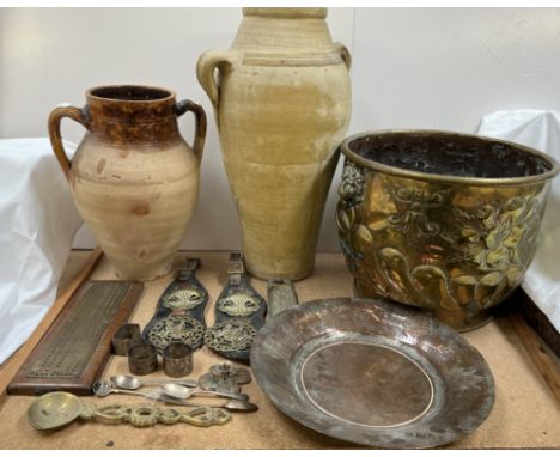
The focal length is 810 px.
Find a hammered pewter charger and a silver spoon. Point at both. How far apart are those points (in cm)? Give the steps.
Hammered pewter charger: at (373, 372), depth ≈ 101.2 cm
Silver spoon: at (151, 395), depth ≈ 97.6 cm
Difference across the image ≈ 27.2 cm
Depth difference = 101.2 - 97.6 = 3.6 cm
Straight-line distance = √(difference across the image² + depth difference²) = √(27.2² + 3.6²) = 27.4 cm
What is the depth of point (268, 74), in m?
1.095
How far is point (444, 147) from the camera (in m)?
1.210
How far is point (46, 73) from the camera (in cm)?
126.0
